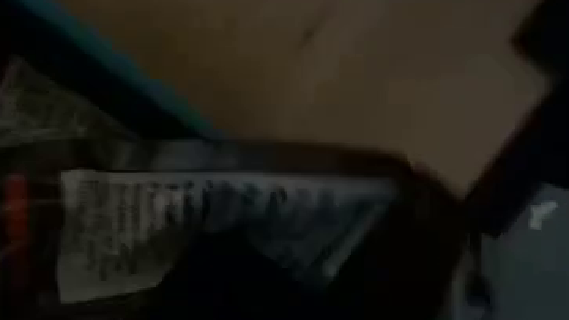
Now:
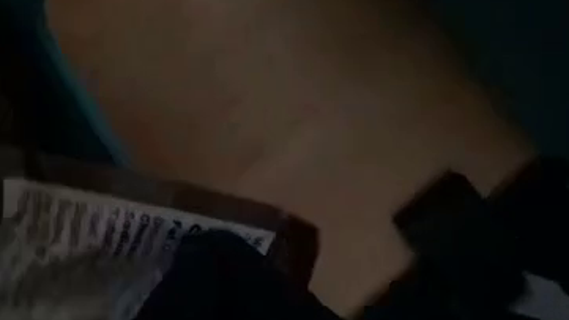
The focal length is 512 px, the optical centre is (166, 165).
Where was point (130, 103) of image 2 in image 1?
[148, 18]
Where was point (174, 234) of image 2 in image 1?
moved
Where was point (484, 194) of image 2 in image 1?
out of view
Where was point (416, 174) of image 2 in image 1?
out of view
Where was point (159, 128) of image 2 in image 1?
[192, 35]
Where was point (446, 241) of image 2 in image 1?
out of view
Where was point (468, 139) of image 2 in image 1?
out of view
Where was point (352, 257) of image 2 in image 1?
[468, 107]
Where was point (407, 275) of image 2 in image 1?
[545, 106]
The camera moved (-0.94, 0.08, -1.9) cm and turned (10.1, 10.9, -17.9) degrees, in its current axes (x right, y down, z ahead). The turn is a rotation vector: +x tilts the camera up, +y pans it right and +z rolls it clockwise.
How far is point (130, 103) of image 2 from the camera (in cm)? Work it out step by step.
Same point in image 1: (148, 18)
Lens distortion: small
With the camera's turn undone = (148, 18) rotated by (-10.1, -10.9, 17.9) degrees = (84, 96)
Disparity in x = 84 - 130 = -46 px
Pixels from centre = 84 - 166 = -82 px
Depth = (focal length * move right - pixels from centre * move ahead) / disparity = (512 * (-0.94) - (-82) * (-1.9)) / (-46) = (-481.28 - 155.8) / (-46) = -637.08 / (-46) = 13.8 cm
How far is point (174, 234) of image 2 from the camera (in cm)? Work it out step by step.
Same point in image 1: it moved, so can't triangulate
Depth: about 10.7 cm
